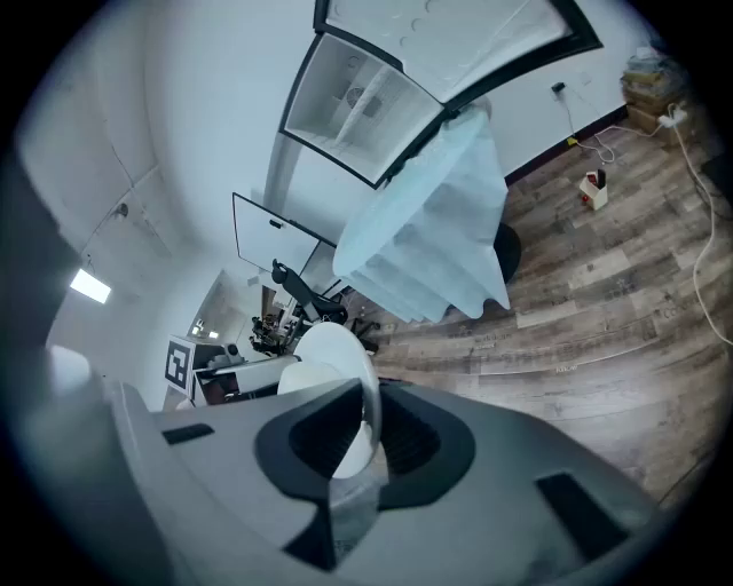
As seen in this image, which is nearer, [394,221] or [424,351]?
[394,221]

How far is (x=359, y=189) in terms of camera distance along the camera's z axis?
1.265 m

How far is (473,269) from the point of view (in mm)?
422

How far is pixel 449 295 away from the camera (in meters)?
0.488

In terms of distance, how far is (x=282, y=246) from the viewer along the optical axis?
166.2cm

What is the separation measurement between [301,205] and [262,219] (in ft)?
1.255

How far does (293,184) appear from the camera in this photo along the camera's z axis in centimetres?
129.4

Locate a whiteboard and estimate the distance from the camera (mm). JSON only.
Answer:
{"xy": [269, 247], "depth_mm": 1712}

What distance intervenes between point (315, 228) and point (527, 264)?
1785 millimetres

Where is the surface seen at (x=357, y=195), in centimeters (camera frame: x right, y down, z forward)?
(-8.1, -78.6, 131.4)

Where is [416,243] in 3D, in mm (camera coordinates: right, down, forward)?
(112, -109, 383)

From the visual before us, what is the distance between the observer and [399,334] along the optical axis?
4.346 feet

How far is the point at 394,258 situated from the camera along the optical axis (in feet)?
1.355

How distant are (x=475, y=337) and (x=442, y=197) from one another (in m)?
0.766

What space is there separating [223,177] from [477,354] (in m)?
2.321

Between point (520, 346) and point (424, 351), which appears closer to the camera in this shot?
point (520, 346)

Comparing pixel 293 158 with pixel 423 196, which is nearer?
pixel 423 196

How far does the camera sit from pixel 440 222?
1.129 ft
